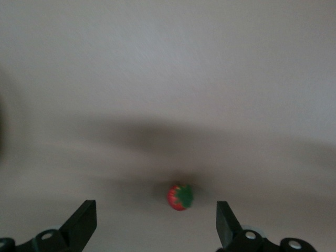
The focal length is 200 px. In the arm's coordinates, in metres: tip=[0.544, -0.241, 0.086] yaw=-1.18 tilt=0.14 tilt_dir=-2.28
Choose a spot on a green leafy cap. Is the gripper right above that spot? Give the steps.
Green leafy cap: at (179, 197)
Spot straight below the gripper: (156, 163)
Gap right in the image ≈ 0.025 m
Gap up in the image ≈ -0.034 m
Image right, in the arm's axes = (cos(yaw), sin(yaw)) = (cos(-1.18), sin(-1.18)) = (0.381, -0.925)
Image up, in the arm's axes = (-sin(yaw), cos(yaw)) = (0.925, 0.381)
Move = gap right × image right + gap up × image up = 0.025 × (0.381, -0.925) + (-0.034) × (0.925, 0.381) = (-0.022, -0.036) m
New position = tip + move = (0.544, -0.241) + (-0.022, -0.036) = (0.522, -0.277) m
Length of the move = √((-0.022)² + (-0.036)²) = 0.042 m
Lined up (within 0.02 m)? 0.042 ≥ 0.02, so no
